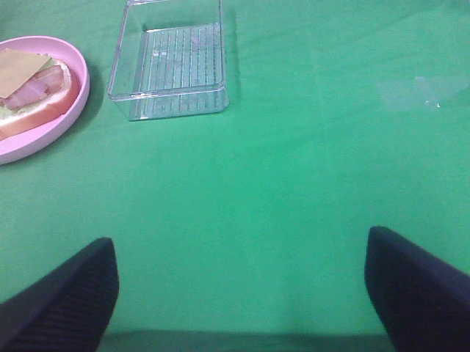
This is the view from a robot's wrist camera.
### Distance between end-effector fingertips and the bread slice in meters? No need to be exact.
0.40 metres.

### Forward distance along the tool axis, fingertips to the plate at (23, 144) in meters? No need to be exact.
0.28 metres.

### What left-right shift would put the TCP in line with the plate in meters? No need to be exact.
0.22 metres left.

